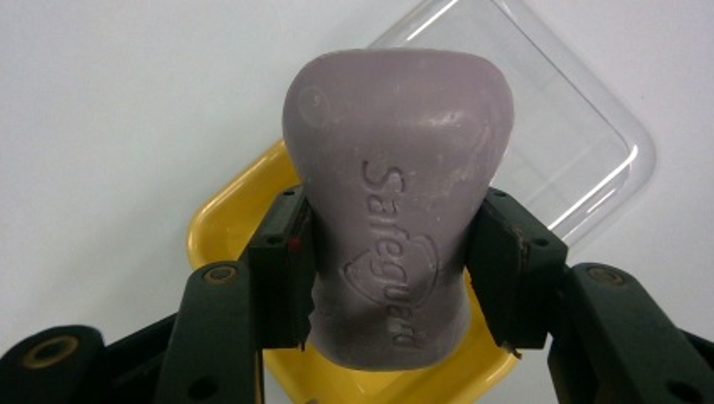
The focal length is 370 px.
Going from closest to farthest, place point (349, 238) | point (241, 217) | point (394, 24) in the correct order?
point (349, 238), point (241, 217), point (394, 24)

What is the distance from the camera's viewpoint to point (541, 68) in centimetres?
18.2

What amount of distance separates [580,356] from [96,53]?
0.26m

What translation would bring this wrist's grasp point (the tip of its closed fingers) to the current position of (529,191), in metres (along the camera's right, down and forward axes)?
(0.075, -0.013, 0.065)

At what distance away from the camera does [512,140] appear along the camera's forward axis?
0.18 metres

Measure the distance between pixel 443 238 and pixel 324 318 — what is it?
3.9 cm

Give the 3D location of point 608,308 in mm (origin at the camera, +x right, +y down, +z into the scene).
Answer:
(41, 18, 60)

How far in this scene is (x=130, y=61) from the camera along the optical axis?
0.20 meters

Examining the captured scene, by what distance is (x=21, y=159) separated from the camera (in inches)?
7.96

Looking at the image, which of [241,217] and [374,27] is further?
[374,27]

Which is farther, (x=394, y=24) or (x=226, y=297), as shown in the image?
(x=394, y=24)

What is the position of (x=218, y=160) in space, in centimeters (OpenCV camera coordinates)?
(-7.3, -2.2, 19.2)

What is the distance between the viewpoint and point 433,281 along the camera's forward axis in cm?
8.8

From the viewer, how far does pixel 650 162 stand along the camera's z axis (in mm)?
175

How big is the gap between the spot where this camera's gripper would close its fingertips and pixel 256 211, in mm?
78

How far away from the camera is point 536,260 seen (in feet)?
0.23

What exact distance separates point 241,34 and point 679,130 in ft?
0.74

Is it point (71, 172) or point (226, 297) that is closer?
point (226, 297)

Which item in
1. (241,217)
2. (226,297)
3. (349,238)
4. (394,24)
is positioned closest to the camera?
(226,297)

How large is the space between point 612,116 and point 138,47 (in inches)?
9.87

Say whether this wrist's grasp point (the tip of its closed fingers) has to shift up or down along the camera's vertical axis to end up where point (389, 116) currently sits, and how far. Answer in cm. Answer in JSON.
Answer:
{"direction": "up", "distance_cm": 2.4}

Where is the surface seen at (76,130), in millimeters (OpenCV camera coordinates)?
(-155, -40, 201)

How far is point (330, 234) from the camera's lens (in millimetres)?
88

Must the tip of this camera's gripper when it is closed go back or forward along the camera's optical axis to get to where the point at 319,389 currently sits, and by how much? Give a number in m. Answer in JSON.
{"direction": "forward", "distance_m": 0.039}

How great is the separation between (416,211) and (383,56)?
0.03 metres

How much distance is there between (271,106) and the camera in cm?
19.2

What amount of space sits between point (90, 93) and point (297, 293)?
0.20m
